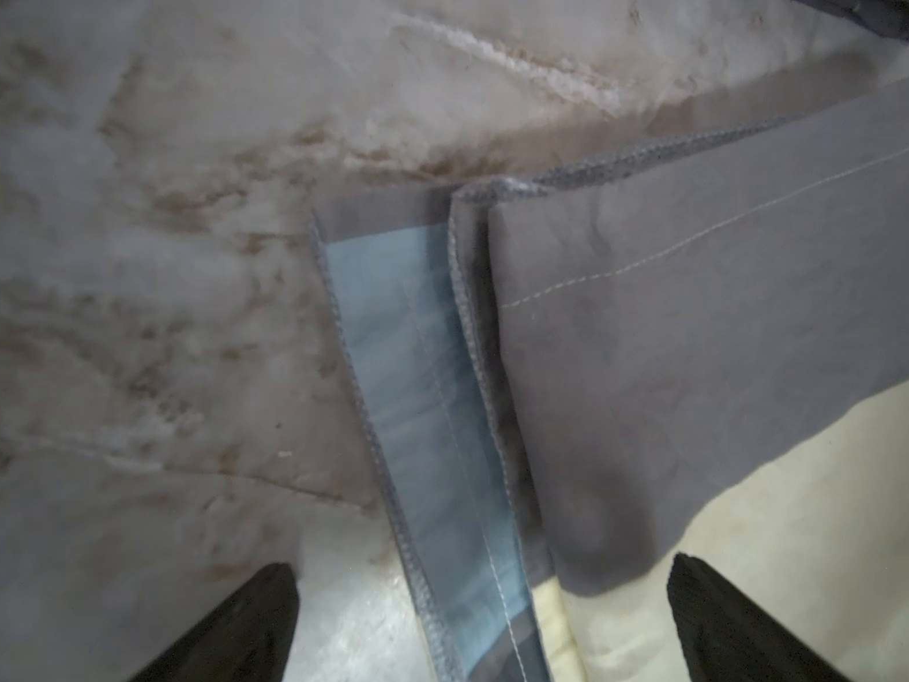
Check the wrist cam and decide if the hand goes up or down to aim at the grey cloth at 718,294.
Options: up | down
up

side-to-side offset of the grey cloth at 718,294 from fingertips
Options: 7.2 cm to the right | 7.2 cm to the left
7.2 cm to the right

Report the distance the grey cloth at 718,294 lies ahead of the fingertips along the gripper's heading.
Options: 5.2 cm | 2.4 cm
5.2 cm

